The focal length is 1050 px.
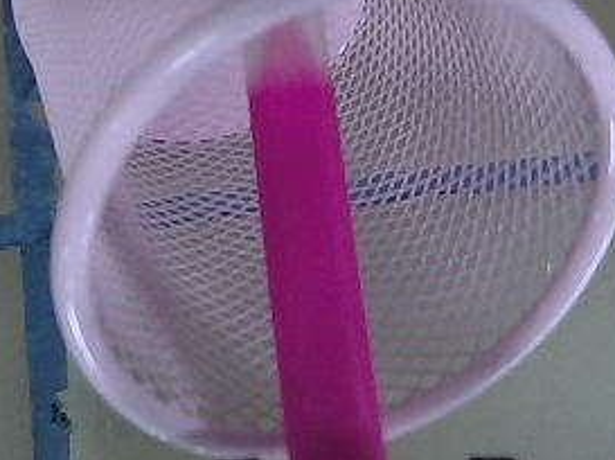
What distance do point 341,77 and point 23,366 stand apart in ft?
0.37

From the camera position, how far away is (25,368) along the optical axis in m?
0.28

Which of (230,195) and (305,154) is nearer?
(305,154)

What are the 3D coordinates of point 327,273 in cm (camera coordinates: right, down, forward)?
(0.3, 0.6, 14.7)

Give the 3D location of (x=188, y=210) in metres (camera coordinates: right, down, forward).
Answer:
(-0.026, -0.004, 0.225)

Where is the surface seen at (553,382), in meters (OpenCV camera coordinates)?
(0.082, 0.050, 0.355)

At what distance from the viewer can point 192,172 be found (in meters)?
0.24

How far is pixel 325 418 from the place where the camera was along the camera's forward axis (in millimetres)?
141

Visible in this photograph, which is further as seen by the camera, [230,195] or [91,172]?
[230,195]

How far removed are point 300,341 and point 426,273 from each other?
0.06 m

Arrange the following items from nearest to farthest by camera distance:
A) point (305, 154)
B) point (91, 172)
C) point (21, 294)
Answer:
point (91, 172) → point (305, 154) → point (21, 294)

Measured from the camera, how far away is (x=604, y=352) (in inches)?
14.01

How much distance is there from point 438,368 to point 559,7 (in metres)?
0.07

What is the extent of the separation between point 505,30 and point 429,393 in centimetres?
6.3

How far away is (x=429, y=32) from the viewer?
0.686ft

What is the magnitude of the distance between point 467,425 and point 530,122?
7.56 inches

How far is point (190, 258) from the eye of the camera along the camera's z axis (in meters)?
0.21

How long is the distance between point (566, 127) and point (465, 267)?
0.03 metres

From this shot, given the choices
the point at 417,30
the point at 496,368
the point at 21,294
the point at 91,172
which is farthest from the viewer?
the point at 21,294

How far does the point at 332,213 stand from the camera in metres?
0.15

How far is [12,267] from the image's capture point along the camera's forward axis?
0.841 ft

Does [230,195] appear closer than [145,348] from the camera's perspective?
No

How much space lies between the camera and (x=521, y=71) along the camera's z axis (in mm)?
176
